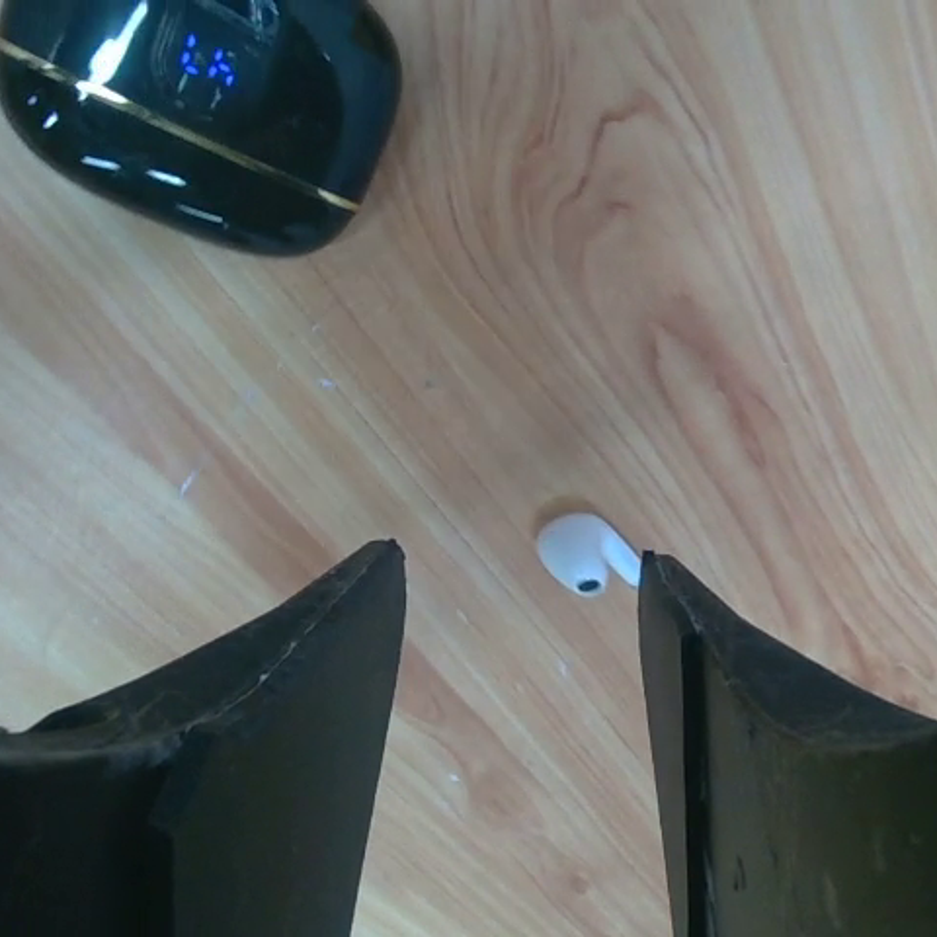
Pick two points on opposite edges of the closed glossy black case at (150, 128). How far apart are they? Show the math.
Physical span ≈ 5.2 cm
Opposite edges: (14, 128), (391, 128)
Span in pixels = 391 - 14 = 377 px
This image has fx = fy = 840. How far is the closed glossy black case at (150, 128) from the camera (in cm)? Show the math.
Distance from the camera = focal length × physical span / span in pixels = 840 × 5.2 / 377 = 11.6 cm
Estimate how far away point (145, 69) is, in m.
0.113
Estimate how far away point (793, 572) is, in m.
0.220
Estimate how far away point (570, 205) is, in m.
0.162
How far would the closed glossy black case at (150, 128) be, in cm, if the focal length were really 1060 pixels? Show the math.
Distance from the camera = focal length × physical span / span in pixels = 1060 × 5.2 / 377 = 14.6 cm
